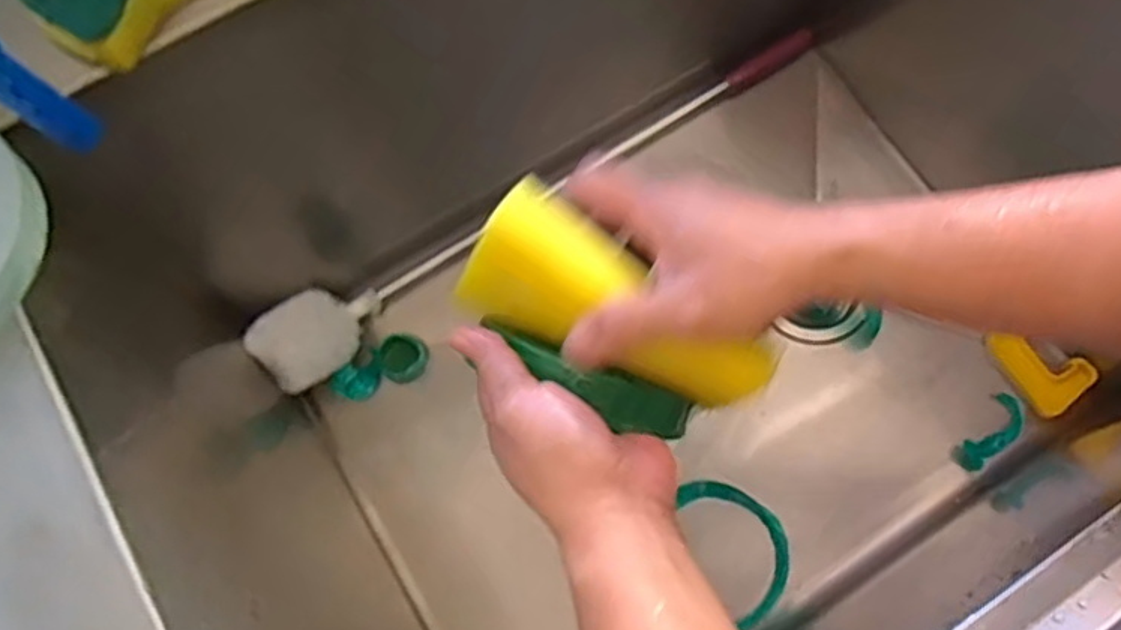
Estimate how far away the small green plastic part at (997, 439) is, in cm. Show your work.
Edge pixels: (1019, 400), (963, 470)
Physical span ≈ 8.0 cm
Span in the image = sqrt((1019 - 963)^2 + (470 - 400)^2) = 90 px
Focal length ≈ 880 px
Distance = focal length * physical span / span in the image = 880 * 8.0 / 90 = 78.2 cm
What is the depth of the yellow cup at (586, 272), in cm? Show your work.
Edge pixels: (493, 209), (753, 395)
Physical span ≈ 15.3 cm
Span in the image = sqrt((753 - 493)^2 + (395 - 209)^2) = 320 px
Distance = focal length * physical span / span in the image = 880 * 15.3 / 320 = 42.1 cm
